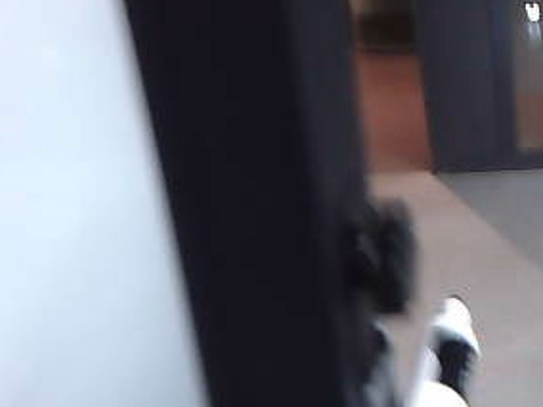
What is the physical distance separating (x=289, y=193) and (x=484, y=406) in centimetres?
163.3

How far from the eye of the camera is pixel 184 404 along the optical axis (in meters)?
0.192

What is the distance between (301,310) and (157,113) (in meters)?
0.046

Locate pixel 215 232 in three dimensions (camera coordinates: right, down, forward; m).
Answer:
(-0.010, 0.005, 0.168)

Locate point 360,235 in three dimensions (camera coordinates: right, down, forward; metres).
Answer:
(0.018, 0.007, 0.175)

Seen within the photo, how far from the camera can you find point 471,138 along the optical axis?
114.31 inches

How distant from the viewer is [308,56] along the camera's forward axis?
0.156m

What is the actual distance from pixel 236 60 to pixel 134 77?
22 millimetres

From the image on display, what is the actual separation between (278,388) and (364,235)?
1.39 inches

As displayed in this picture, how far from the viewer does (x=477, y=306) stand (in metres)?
2.081

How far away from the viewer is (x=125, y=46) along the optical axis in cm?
16.3

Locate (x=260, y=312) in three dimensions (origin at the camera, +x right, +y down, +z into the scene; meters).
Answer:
(-0.002, 0.021, 0.171)

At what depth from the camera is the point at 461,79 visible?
285.1cm

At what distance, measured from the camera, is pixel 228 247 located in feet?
0.550

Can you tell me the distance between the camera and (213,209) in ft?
0.545

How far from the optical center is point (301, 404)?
17.6cm
